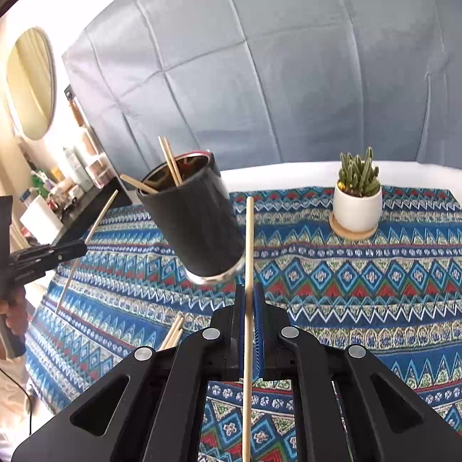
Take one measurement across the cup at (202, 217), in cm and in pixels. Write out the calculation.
Physical span ≈ 9.7 cm
Edges: (162, 233), (232, 207)
Span in the image = √((232 - 162)² + (233 - 207)²) = 75 px
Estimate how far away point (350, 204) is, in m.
0.270
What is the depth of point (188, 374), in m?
0.057
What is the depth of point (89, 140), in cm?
56.3
